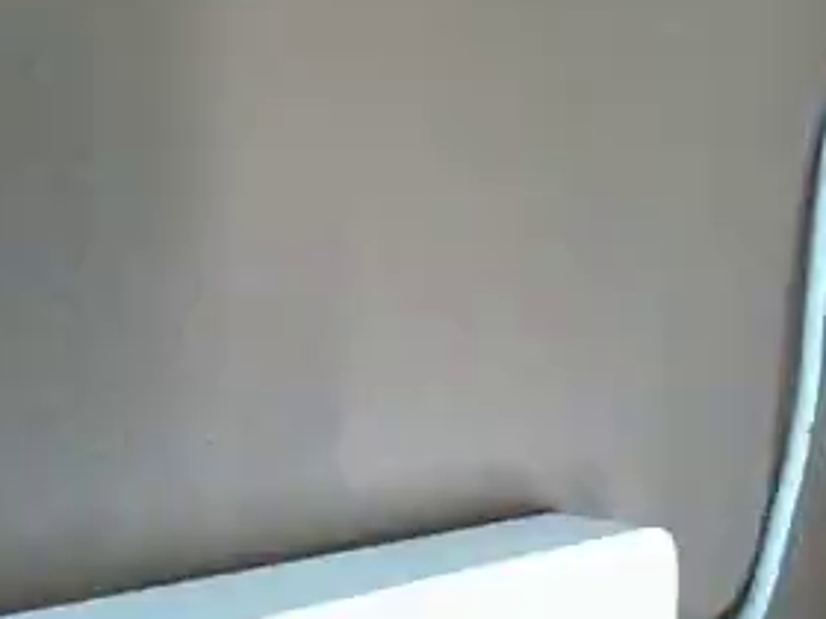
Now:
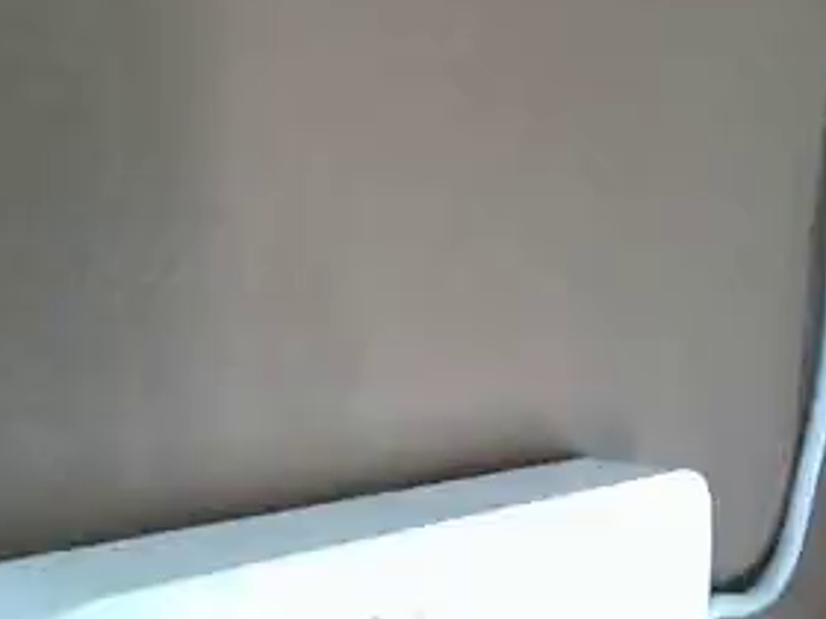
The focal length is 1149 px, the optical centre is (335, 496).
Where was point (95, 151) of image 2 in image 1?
[88, 225]
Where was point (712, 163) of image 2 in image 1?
[691, 224]
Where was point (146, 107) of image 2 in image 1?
[138, 182]
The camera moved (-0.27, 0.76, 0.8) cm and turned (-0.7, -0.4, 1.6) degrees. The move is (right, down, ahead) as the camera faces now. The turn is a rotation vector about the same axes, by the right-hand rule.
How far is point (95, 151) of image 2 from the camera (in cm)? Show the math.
In image 1: (88, 225)
Lens distortion: small
With the camera's turn undone = (88, 225) rotated by (0.7, 0.4, -1.6) degrees = (88, 217)
Parallax in y = 217 − 151 = 66 px
Pixels from centre = 217 − 496 = -279 px
Depth = (focal length × move down − pixels from centre × move ahead) / parallax = (1149 × 0.76 − (-279) × 0.8) / 66 = (873.24 − (-223.2)) / 66 = 1096.44 / 66 = 16.6 cm
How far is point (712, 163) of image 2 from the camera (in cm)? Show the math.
In image 1: (691, 224)
Lens distortion: small
With the camera's turn undone = (691, 224) rotated by (0.7, 0.4, -1.6) degrees = (693, 199)
Parallax in y = 199 − 163 = 36 px
Pixels from centre = 199 − 496 = -297 px
Depth = (focal length × move down − pixels from centre × move ahead) / parallax = (1149 × 0.76 − (-297) × 0.8) / 36 = (873.24 − (-237.6)) / 36 = 1110.84 / 36 = 30.9 cm
